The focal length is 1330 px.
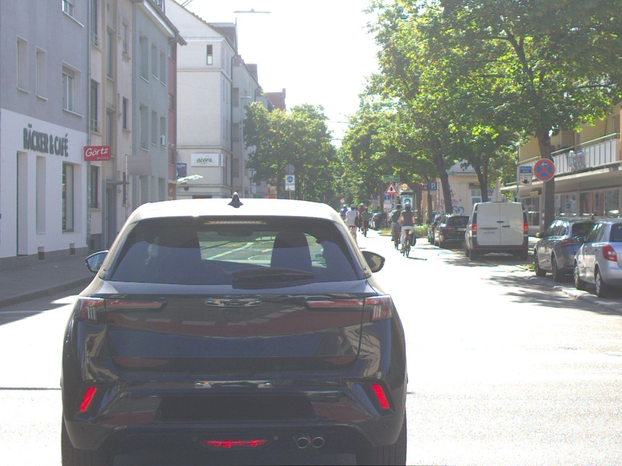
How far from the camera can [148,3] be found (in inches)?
2084

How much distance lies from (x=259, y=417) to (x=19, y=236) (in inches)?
1051

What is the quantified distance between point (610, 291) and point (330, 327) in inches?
758

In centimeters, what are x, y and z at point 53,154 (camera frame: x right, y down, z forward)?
(-694, -209, 3593)

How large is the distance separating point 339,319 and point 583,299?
1980cm

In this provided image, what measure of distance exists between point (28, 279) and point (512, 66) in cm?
1722

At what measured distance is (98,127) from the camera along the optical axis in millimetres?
42446

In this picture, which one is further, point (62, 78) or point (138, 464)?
point (62, 78)

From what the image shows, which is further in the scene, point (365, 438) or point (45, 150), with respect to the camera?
point (45, 150)

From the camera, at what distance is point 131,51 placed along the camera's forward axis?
1951 inches

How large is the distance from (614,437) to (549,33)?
24266 millimetres

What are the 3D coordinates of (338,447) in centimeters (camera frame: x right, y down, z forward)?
(13, 104, 647)

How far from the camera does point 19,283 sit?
89.7 ft

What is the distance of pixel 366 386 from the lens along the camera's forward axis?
6460 mm

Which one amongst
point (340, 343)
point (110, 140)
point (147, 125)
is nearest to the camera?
point (340, 343)

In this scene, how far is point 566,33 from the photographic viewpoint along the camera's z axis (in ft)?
108

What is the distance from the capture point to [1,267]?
30.5 m

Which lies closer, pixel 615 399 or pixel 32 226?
pixel 615 399

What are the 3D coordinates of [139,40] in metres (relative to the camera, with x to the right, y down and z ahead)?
(-6.67, -7.44, 52.01)

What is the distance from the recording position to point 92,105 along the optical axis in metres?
41.7

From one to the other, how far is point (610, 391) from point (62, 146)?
28.0 metres

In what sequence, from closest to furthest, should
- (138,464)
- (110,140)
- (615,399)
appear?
(138,464), (615,399), (110,140)

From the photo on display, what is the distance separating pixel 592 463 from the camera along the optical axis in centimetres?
787
